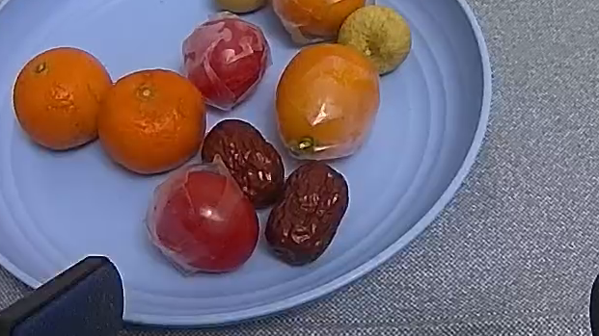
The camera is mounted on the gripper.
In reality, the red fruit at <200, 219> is 3.1 centimetres wide.
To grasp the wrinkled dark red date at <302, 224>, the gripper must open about 2.0 centimetres.
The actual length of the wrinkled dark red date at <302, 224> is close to 3.3 centimetres.
